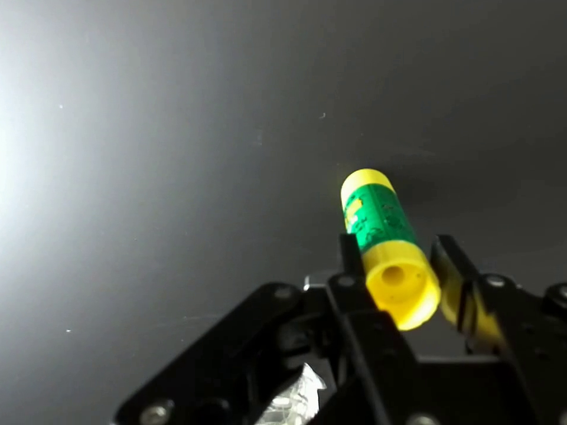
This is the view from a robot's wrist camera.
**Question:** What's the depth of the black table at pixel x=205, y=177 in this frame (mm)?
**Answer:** 266 mm

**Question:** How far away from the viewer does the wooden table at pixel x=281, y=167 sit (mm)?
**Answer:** wooden table not found

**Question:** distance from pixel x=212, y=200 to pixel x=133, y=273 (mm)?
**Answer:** 76 mm

